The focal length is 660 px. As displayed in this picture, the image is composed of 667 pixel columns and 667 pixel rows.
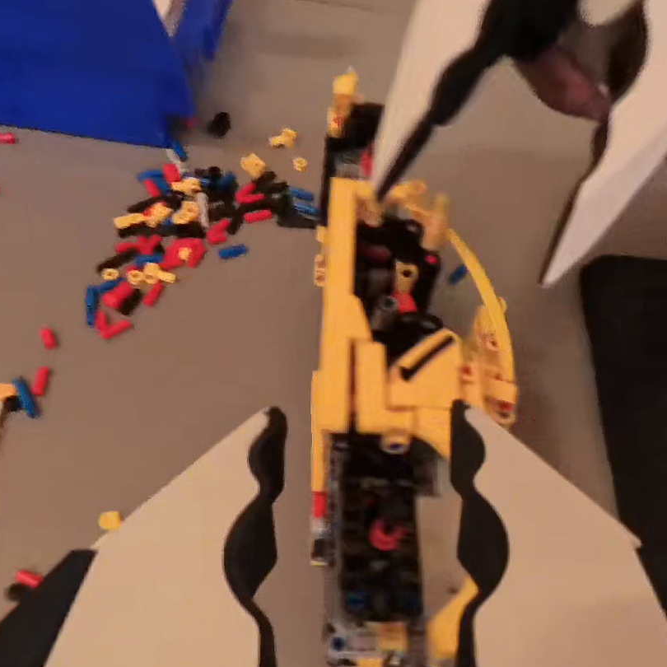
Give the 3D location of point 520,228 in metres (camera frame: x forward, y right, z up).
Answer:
(0.432, 0.118, 0.060)

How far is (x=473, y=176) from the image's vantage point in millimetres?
461

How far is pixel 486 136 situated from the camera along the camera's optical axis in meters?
0.489

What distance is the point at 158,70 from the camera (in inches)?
15.94

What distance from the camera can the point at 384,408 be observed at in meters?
0.194

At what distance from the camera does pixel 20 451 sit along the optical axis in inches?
12.04

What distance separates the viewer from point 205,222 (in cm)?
40.5

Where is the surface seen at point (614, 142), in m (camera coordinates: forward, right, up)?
(0.203, 0.082, 0.052)

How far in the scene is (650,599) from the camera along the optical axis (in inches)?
3.04

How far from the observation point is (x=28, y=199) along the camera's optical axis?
1.346 ft

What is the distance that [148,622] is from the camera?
0.253ft

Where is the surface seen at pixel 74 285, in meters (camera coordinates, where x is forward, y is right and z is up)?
(0.372, -0.135, 0.019)
